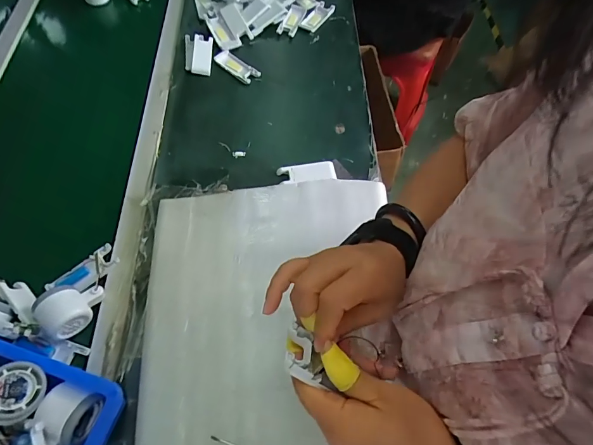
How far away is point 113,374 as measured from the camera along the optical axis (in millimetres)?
502

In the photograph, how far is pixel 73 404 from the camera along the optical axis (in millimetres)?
444

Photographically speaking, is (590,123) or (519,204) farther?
(519,204)

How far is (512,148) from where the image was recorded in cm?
26.1

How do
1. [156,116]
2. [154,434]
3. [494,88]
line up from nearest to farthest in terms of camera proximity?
[154,434], [156,116], [494,88]

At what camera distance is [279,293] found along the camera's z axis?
1.013ft

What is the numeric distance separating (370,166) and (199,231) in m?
0.32

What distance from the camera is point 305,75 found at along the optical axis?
784 mm

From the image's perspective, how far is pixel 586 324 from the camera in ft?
0.64

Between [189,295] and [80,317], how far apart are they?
0.473ft

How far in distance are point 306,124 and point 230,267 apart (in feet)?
1.17

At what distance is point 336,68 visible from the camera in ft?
2.55

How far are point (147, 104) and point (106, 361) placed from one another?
1.566ft

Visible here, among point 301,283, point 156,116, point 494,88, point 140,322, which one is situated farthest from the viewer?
point 494,88

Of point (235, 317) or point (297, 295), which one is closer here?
point (297, 295)

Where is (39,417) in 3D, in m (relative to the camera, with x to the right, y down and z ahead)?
(-0.295, 0.224, 0.436)

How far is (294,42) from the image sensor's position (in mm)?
815

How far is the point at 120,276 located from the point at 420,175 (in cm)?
45.1

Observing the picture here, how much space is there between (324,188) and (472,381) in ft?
1.43

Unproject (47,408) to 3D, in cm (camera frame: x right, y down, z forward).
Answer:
(-28.9, 21.5, 44.0)

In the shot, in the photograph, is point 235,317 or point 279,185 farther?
point 279,185

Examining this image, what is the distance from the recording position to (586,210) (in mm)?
226

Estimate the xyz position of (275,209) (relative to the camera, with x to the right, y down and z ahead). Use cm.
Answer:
(-3.5, -2.2, 62.3)
